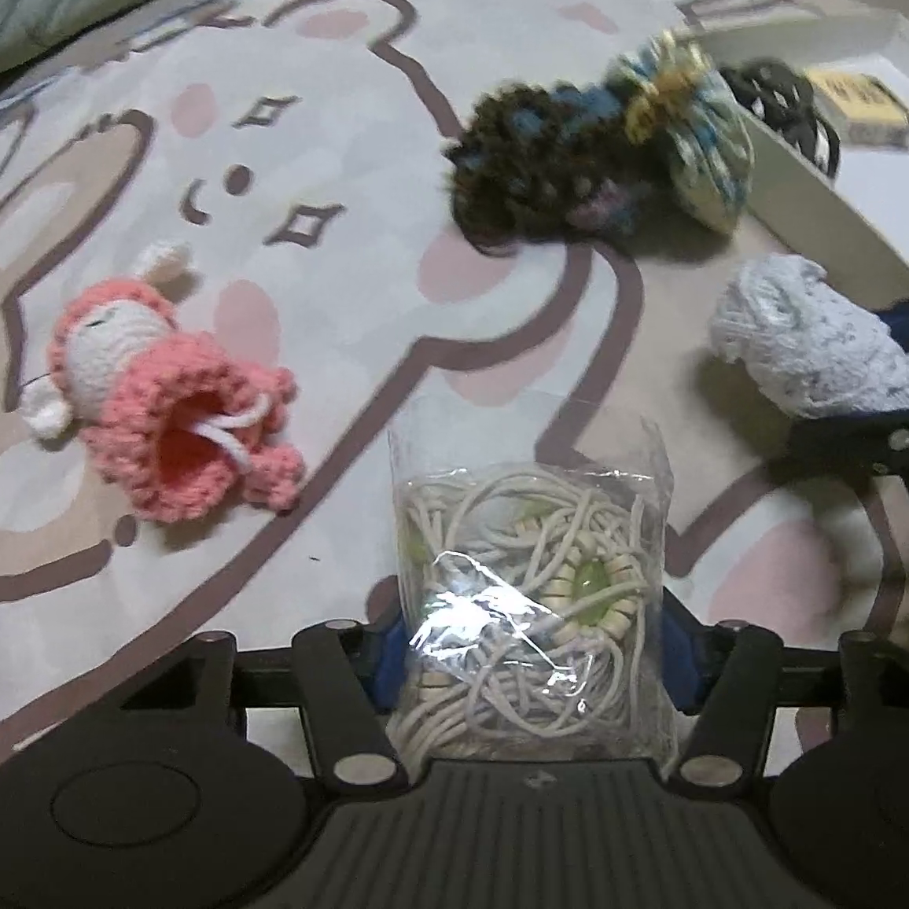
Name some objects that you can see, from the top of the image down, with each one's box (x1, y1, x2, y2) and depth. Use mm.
- black cord bundle: [719, 59, 841, 179], 235 mm
- pink crochet doll: [20, 245, 304, 522], 151 mm

